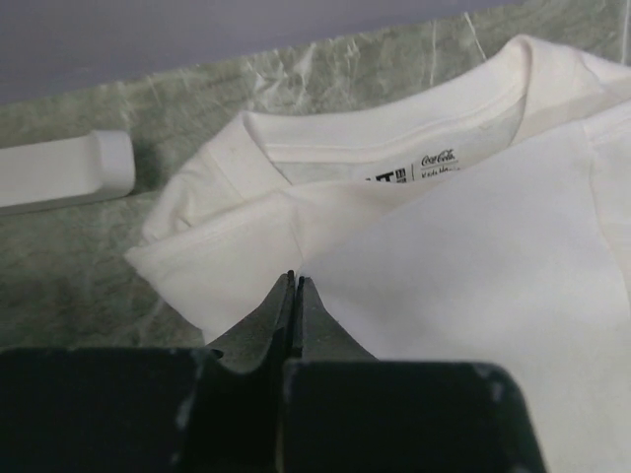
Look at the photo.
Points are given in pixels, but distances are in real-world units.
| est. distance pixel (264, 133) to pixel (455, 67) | 10.9 cm |
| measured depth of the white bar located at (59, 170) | 18.5 cm |
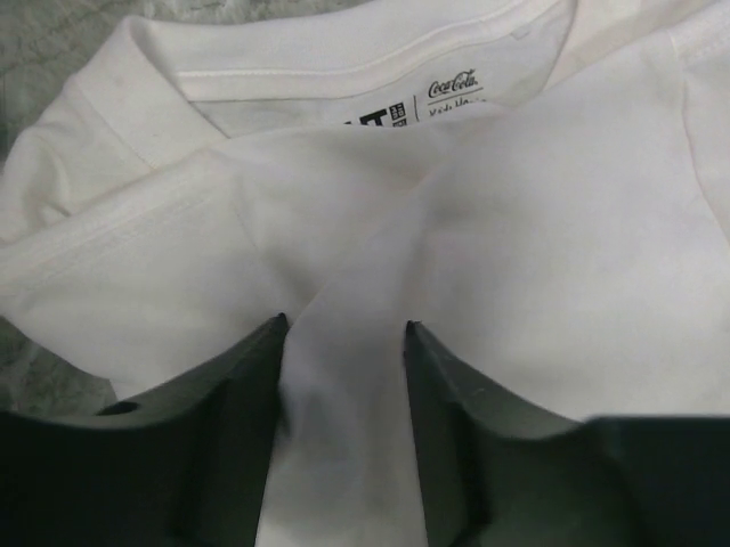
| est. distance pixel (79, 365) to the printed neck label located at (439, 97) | 15.2 cm |
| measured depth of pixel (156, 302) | 14.3 cm |
